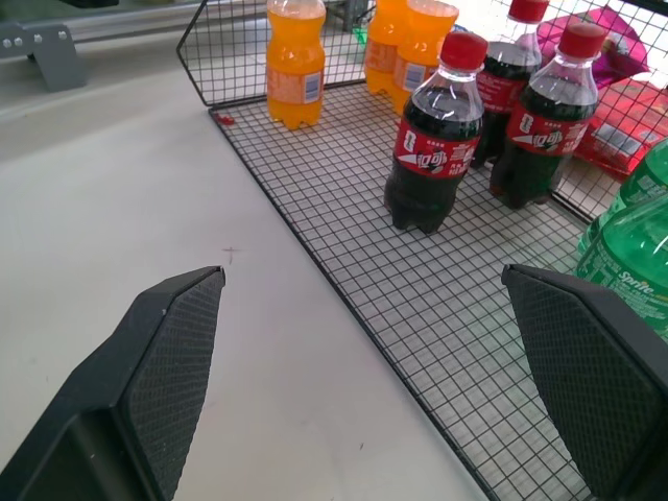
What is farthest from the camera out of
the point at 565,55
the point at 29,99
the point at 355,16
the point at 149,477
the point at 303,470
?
the point at 355,16

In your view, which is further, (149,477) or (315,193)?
(315,193)

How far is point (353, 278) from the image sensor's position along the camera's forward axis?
327mm

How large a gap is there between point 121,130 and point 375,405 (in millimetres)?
379

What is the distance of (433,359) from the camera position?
11.15 inches

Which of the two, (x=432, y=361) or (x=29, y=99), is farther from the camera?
(x=29, y=99)

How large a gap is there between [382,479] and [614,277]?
17.4 cm

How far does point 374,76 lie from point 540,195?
264 millimetres

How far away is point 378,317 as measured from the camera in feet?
0.995

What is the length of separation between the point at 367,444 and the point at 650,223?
197mm

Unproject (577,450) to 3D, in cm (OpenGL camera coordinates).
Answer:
(4.5, -3.6, -7.3)

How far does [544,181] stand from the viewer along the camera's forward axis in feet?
1.253

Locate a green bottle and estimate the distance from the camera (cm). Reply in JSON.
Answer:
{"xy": [637, 266], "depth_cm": 22.2}

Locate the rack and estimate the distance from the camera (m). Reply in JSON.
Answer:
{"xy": [419, 303], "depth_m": 0.316}

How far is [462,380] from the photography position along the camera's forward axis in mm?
275

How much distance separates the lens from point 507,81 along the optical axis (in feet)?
1.239

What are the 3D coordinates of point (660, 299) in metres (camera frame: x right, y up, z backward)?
(0.183, -0.027, -0.225)

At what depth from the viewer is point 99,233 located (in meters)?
0.332

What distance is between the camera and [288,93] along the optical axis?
1.443 ft
